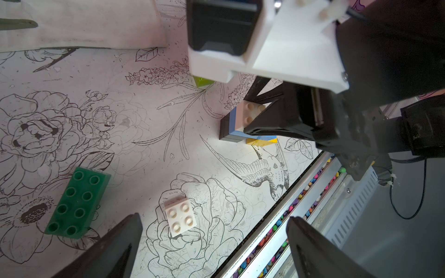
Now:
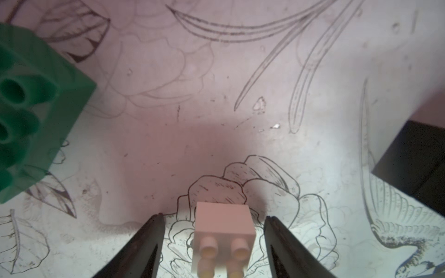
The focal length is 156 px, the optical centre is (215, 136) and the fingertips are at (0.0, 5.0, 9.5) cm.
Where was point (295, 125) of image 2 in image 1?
[187, 156]
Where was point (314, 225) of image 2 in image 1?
[220, 192]
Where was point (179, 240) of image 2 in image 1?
[163, 236]
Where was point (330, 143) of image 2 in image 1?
[202, 157]
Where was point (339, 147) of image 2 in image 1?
[206, 156]
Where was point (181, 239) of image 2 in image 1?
[164, 235]
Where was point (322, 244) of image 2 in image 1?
[230, 200]
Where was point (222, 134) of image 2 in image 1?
[163, 171]
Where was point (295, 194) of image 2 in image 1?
[203, 182]
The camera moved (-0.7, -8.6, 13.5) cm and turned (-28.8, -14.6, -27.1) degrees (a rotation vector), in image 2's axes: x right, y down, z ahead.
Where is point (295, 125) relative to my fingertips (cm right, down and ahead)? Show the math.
In image 1: (187, 156)
Lens distortion: small
Without the rotation = (187, 156) rotated by (28.8, 14.6, 27.1) degrees = (239, 71)
Disparity in x = 239 - 295 = -56 px
Pixels from centre = 239 - 215 = 24 px
Depth = (focal length * move right - pixels from centre * move ahead) / disparity = (156 * (-0.7) - 24 * 13.5) / (-56) = (-109.2 - 324) / (-56) = -433.2 / (-56) = 7.7 cm
Right of the camera = (x - centre x) * depth / focal length = (295 - 215) * 7.7 / 156 = 3.9 cm
Down from the camera = (y - centre y) * depth / focal length = (125 - 136) * 7.7 / 156 = -0.5 cm
From the fingertips = (right, down, depth) - fingertips = (3.9, -0.5, 7.7) - (0.0, 5.0, 9.5) = (3.9, -5.5, -1.8) cm
Between the fingers? no
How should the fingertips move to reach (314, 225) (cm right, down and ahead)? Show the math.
In image 1: (220, 192)
Lens distortion: small
Without the rotation = (220, 192) rotated by (28.8, 14.6, 27.1) degrees = (251, 120)
Disparity in y = 120 - 225 = -105 px
Pixels from centre = 120 - 136 = -16 px
Depth = (focal length * move down - pixels from centre * move ahead) / disparity = (156 * (-8.6) - (-16) * 13.5) / (-105) = (-1341.6 - (-216)) / (-105) = -1125.6 / (-105) = 10.7 cm
Right of the camera ≈ 6.8 cm
Down from the camera ≈ 5.7 cm
From the fingertips = (right, down, depth) - fingertips = (6.8, 5.7, 10.7) - (0.0, 5.0, 9.5) = (6.8, 0.7, 1.2) cm
Between the fingers? no
